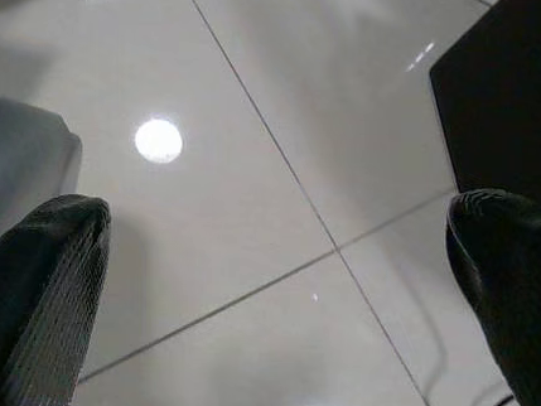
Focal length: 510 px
camera depth of the surface at (395, 294):
745mm
the surface at (242, 304) z distance from camera:
660mm
distance camera to the surface at (43, 238):
73mm
the surface at (149, 62) depth (from camera):
751mm
range the surface at (242, 304) to the surface at (515, 274):
595mm
d(the surface at (244, 309), the surface at (43, 238)):
599mm
